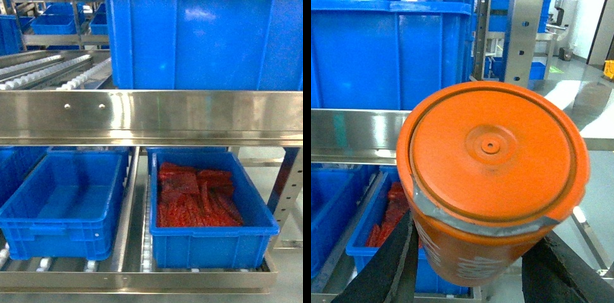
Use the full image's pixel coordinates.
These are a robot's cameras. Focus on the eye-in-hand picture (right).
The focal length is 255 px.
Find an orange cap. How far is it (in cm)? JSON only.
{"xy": [492, 180], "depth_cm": 6.1}
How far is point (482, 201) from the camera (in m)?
0.06
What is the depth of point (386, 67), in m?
0.38
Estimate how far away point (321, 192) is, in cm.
111.9
